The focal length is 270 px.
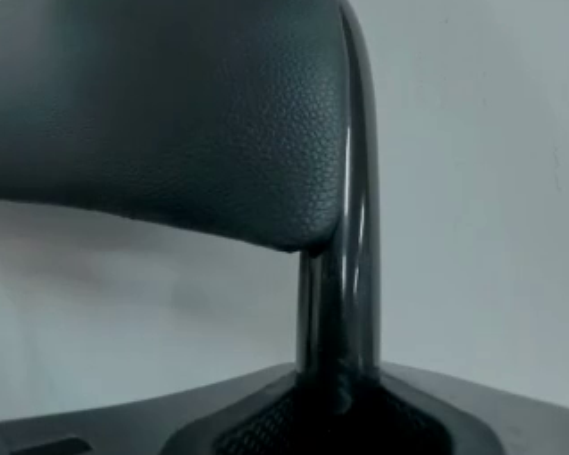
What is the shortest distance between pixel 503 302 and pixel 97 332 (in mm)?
309

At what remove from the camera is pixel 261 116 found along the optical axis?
82mm

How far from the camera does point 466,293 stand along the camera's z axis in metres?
0.157

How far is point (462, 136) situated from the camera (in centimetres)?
14.0

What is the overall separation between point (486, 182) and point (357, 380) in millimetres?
148

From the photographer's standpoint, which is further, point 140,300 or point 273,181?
point 140,300

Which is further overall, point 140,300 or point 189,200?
point 140,300

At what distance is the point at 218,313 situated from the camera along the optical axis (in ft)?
0.570

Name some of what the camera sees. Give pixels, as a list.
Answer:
- thin black frame tube [336, 354]
- backrest [134, 86]

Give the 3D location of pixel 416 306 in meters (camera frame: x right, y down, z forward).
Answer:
(0.087, 0.054, 0.162)

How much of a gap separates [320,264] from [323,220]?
1.4 centimetres

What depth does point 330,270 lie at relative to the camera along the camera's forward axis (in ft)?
0.265

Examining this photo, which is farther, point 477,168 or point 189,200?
point 477,168

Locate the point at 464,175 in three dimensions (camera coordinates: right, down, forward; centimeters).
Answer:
(11.2, -3.3, 14.4)

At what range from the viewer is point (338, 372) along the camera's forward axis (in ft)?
0.274

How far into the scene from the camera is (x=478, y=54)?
0.428 feet

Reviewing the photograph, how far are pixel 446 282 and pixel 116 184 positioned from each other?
7.30 inches

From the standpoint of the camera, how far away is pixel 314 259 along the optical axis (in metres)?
0.083
